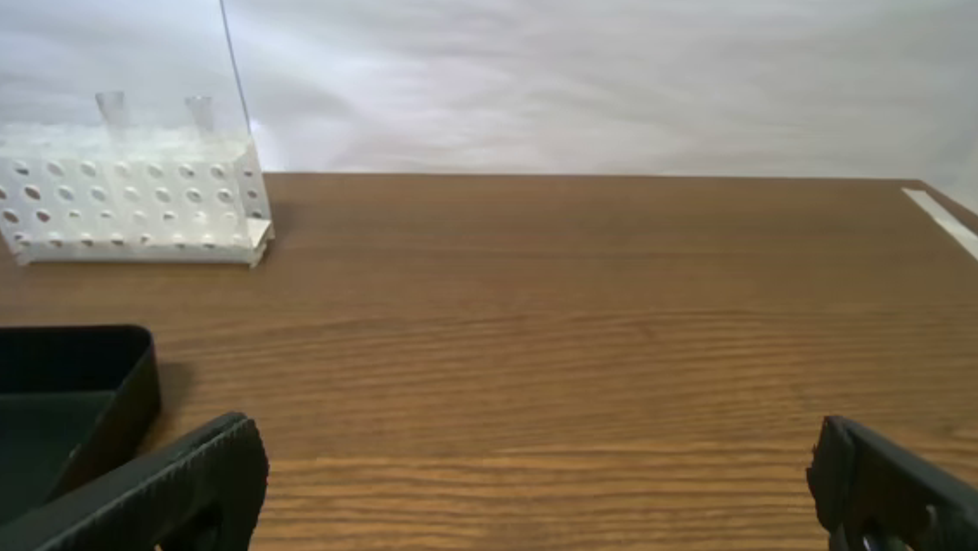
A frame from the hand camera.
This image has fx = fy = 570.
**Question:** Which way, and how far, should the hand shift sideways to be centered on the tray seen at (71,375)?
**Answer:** 10.8 inches left or so.

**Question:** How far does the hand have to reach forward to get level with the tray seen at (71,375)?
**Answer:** 5.8 inches more.

